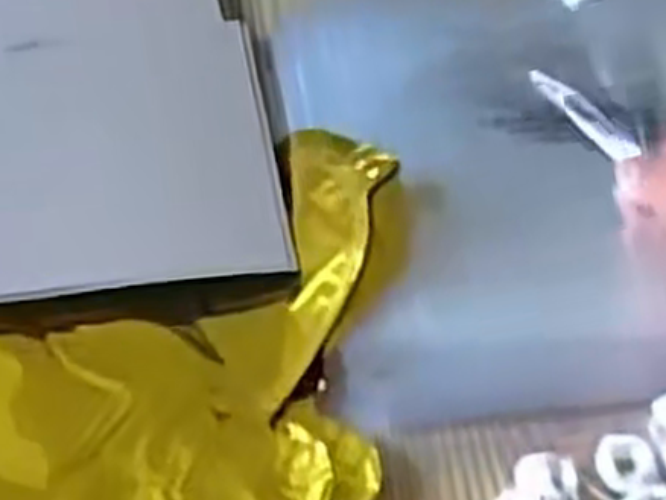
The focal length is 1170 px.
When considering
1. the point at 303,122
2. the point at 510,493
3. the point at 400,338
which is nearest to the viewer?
the point at 510,493

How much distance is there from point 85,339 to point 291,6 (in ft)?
0.75

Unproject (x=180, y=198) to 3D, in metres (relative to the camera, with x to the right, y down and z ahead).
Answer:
(-0.066, -0.022, 0.502)

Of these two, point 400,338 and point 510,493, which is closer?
point 510,493

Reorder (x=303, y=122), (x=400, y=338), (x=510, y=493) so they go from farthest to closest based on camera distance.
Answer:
(x=303, y=122) → (x=400, y=338) → (x=510, y=493)

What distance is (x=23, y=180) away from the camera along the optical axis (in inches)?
19.88

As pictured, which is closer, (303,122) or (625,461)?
(625,461)

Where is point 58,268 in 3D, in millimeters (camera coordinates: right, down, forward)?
(-113, 8, 479)

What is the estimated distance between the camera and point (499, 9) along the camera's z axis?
58.6 centimetres

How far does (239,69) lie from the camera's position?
0.55 meters

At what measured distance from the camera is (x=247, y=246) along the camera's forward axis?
47.8 cm

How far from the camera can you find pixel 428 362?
1.440 feet

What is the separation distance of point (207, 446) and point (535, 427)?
11.9 cm

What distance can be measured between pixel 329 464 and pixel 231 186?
15.0 cm

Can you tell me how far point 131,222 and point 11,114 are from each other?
8.4cm

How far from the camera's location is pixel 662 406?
429 millimetres

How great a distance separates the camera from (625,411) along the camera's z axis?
17.00 inches

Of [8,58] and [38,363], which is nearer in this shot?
[38,363]

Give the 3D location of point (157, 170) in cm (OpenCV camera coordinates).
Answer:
(-7.7, -3.5, 51.1)

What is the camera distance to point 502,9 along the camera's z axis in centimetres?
58.4

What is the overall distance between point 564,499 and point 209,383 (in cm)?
13.0

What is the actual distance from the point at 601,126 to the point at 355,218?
12.9 centimetres

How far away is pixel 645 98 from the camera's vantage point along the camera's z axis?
517 millimetres
